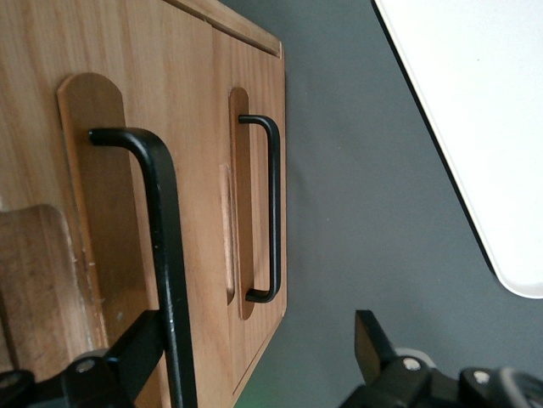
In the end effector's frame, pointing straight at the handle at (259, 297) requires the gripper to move down.
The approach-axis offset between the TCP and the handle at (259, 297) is 0.142 metres.
